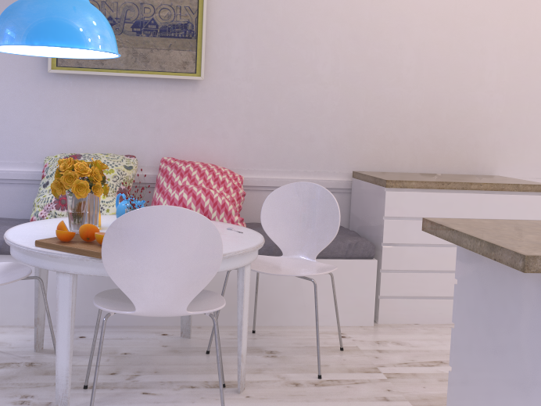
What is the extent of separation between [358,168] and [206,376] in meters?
2.07

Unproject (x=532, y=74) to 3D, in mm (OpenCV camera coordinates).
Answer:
(1805, -886, 4845)

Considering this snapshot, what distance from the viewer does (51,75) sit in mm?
4271

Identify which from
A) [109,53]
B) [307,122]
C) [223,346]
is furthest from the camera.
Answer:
[307,122]

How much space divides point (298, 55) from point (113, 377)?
2.44 metres

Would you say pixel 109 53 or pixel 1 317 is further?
pixel 1 317

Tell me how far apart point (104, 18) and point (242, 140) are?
69.1 inches

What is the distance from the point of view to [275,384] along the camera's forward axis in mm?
3092

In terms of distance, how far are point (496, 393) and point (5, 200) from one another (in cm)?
324

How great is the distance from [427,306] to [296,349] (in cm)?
99

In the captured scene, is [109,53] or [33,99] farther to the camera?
[33,99]

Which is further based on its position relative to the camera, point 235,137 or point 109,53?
point 235,137

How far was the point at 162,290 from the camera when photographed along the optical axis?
8.12 feet

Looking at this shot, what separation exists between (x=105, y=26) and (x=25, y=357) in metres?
1.58

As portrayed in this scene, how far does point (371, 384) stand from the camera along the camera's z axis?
3161 mm

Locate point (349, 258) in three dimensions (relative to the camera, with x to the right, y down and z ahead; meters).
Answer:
(0.45, 0.32, 4.01)

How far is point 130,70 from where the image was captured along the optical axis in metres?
4.29

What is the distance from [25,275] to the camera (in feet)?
9.70

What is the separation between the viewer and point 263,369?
3265 millimetres

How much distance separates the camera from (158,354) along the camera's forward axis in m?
3.38

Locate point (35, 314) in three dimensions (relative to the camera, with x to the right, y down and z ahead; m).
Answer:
(-1.12, 0.53, 3.29)

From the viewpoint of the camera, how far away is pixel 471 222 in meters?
2.36

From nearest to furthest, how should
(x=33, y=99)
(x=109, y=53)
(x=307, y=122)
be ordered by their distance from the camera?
(x=109, y=53) → (x=33, y=99) → (x=307, y=122)
